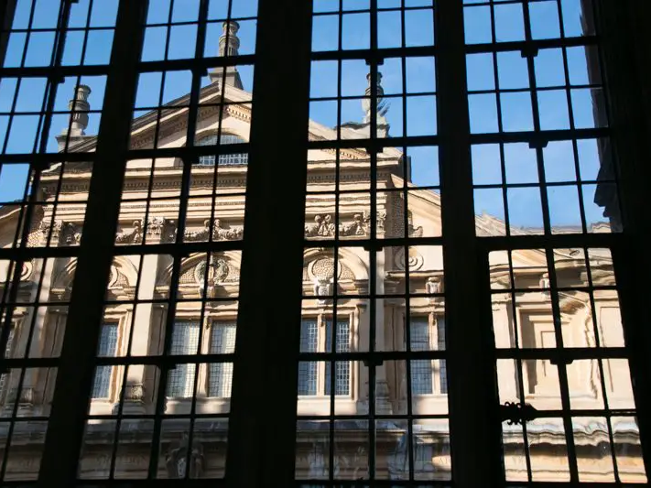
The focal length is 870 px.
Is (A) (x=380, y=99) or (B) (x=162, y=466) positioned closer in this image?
(B) (x=162, y=466)

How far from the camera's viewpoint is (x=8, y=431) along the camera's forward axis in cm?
769

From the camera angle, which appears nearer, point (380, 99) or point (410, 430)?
point (410, 430)

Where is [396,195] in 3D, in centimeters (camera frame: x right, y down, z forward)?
(69, -47, 839)

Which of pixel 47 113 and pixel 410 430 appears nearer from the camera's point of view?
pixel 410 430

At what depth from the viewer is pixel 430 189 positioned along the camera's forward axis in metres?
8.25

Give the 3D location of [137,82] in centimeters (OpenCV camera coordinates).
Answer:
(-202, -173, 934)

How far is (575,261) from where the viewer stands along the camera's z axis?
7.80 metres

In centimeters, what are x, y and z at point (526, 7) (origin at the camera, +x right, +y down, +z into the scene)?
(211, -248, 912)

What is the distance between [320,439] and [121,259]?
266 cm

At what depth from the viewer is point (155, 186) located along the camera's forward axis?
28.7 feet

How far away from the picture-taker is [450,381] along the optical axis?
7.30m

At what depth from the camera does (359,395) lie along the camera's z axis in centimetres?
754

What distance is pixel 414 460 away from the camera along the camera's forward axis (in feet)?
23.5

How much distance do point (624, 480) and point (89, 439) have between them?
4.48 metres

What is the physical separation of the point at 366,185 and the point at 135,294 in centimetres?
244

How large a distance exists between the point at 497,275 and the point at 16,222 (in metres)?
4.80

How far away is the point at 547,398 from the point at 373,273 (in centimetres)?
190

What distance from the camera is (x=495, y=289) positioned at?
25.1ft

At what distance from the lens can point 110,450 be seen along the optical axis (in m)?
7.49

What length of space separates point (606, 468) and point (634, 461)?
0.23 metres
